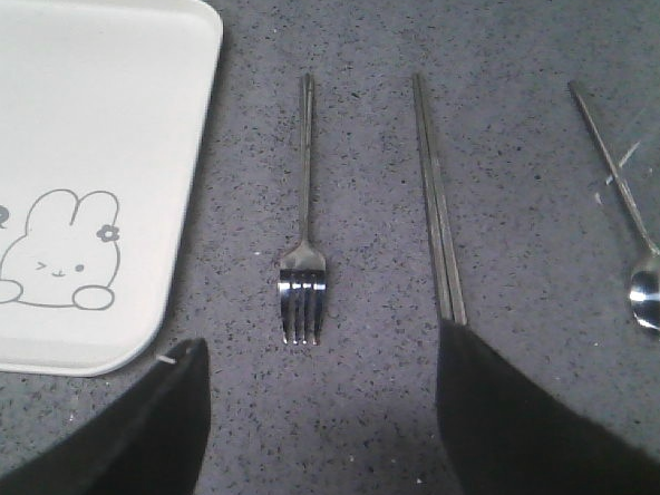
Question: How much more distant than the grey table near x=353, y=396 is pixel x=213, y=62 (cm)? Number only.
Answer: 8.7

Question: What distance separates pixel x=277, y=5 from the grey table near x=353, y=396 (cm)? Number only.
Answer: 28.7

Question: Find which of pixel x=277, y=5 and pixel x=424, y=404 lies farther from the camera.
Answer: pixel x=277, y=5

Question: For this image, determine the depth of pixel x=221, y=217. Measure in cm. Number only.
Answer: 31.0

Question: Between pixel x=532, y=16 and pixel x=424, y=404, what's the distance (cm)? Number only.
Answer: 30.4

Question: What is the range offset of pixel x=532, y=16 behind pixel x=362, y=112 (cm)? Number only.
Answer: 5.6

